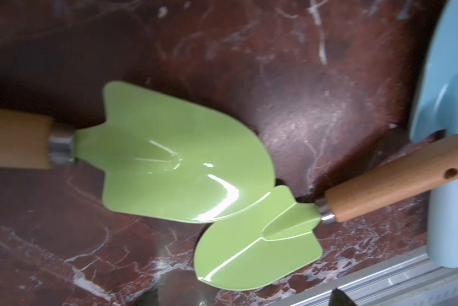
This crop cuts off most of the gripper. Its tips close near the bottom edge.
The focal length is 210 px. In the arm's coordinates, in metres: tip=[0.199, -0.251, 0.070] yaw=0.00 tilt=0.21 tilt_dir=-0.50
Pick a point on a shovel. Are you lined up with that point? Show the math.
Shovel: pixel (253, 247)
Where the gripper would land: (227, 216)
Offset right in the image: about 0.019 m
Offset up in the image: about -0.036 m
Image right, in the arm's axes = (cos(yaw), sin(yaw)) = (cos(0.00), sin(0.00)) = (1.000, 0.000)
Image up, in the arm's axes = (-sin(yaw), cos(yaw)) = (0.000, 1.000)
Move = offset right * image right + offset up * image up = 0.019 * (1.000, 0.000) + (-0.036) * (0.000, 1.000) = (0.019, -0.036) m
Target = tip + move = (0.199, -0.251) + (0.019, -0.036) = (0.218, -0.287) m
Length of the move = sqrt(0.019^2 + (-0.036)^2) = 0.041 m
Lined up (within 0.02 m)? 0.041 >= 0.02, so no
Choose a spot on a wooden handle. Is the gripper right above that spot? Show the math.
Wooden handle: pixel (451, 158)
Where the gripper would land: (227, 216)
Offset right in the image: about 0.120 m
Offset up in the image: about 0.042 m
Image right, in the arm's axes = (cos(yaw), sin(yaw)) = (cos(0.00), sin(0.00)) = (1.000, 0.000)
Image up, in the arm's axes = (-sin(yaw), cos(yaw)) = (0.000, 1.000)
Move = offset right * image right + offset up * image up = 0.120 * (1.000, 0.000) + 0.042 * (0.000, 1.000) = (0.120, 0.042) m
Target = tip + move = (0.199, -0.251) + (0.120, 0.042) = (0.319, -0.209) m
Length of the move = sqrt(0.120^2 + 0.042^2) = 0.127 m
Lined up (within 0.02 m)? 0.127 >= 0.02, so no
